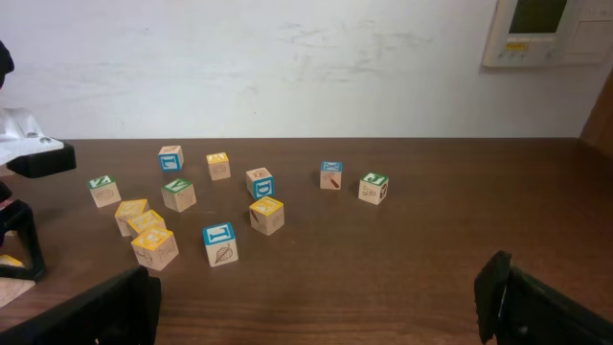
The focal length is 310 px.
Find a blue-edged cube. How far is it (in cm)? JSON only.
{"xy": [170, 152], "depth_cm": 49.6}
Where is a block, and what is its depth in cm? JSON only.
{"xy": [217, 234], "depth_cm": 32.7}
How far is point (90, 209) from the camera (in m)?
0.416
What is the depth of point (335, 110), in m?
0.604
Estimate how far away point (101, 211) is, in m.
0.412
